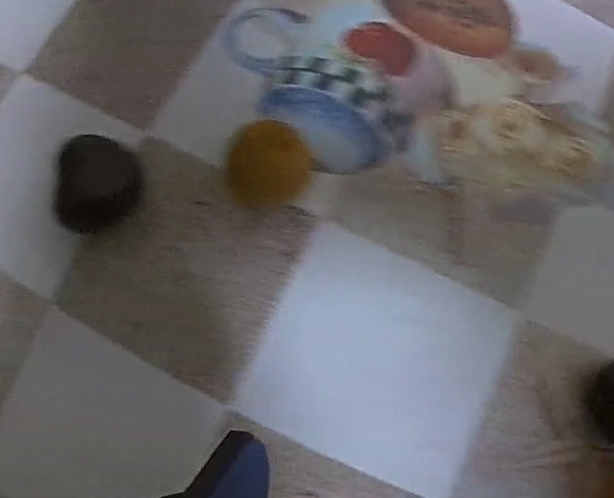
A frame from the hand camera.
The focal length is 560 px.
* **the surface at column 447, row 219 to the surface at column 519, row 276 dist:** 0.029 m
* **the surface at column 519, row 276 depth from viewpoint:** 0.161 m
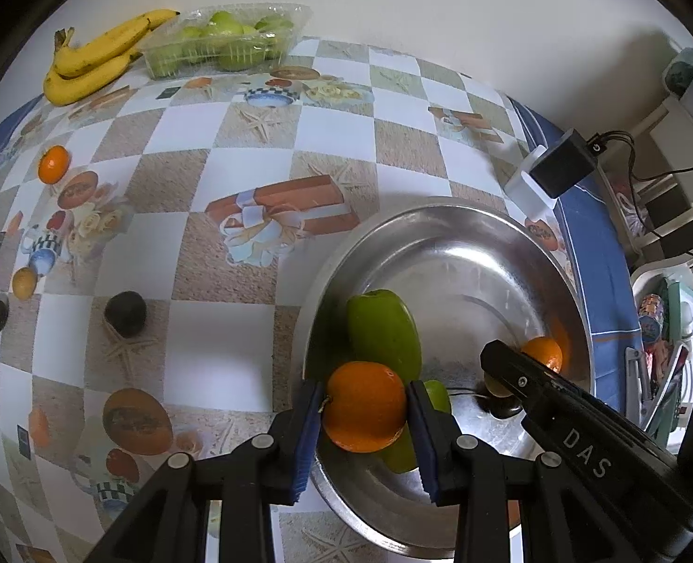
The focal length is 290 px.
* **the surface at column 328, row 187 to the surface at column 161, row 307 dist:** 0.139 m
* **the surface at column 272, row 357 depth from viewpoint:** 0.154 m
